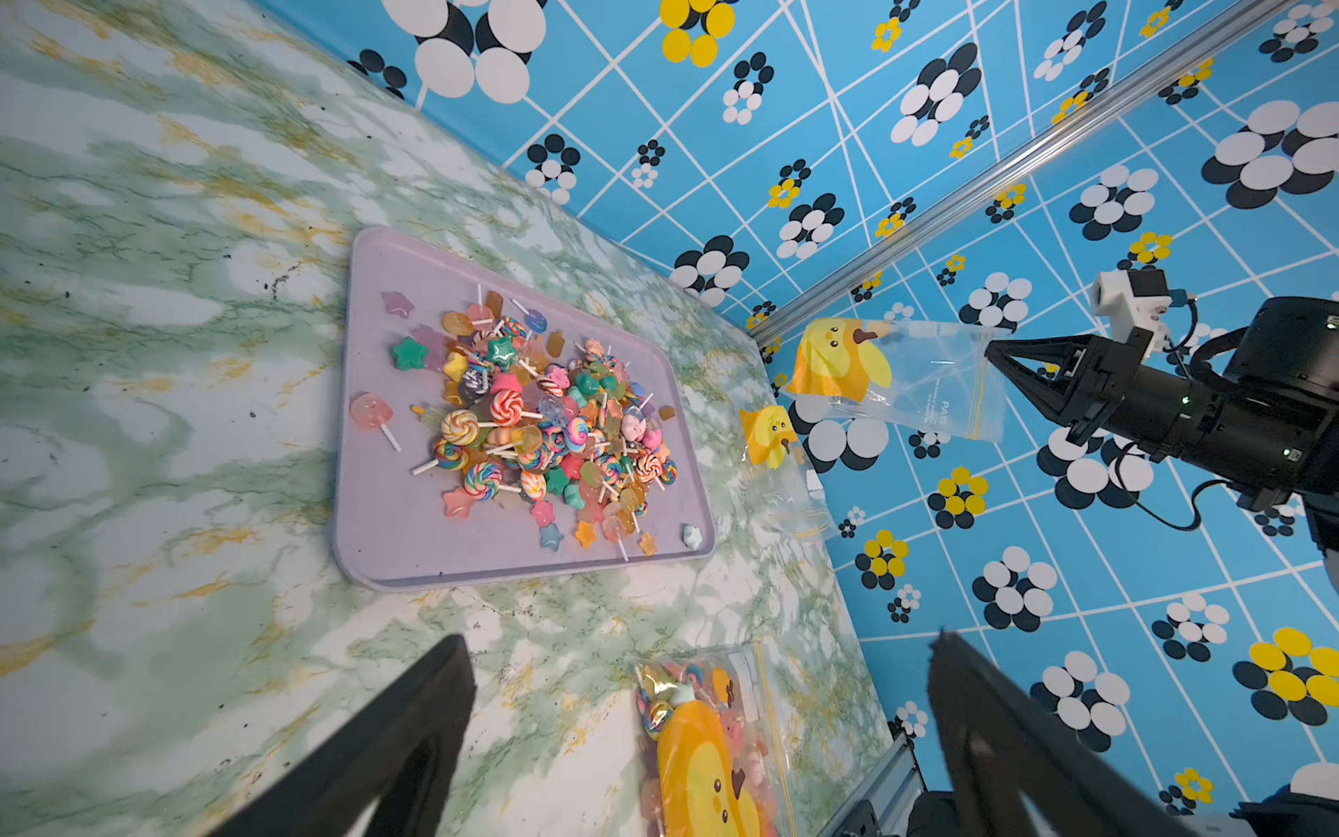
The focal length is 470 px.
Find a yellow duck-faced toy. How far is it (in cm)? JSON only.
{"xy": [839, 364], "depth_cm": 49.4}
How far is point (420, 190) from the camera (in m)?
0.449
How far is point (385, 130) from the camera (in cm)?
44.6
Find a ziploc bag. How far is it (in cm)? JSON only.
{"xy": [909, 373], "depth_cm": 46.7}
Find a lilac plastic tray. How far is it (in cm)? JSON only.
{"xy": [402, 547], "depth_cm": 29.9}
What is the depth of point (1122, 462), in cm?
67.6
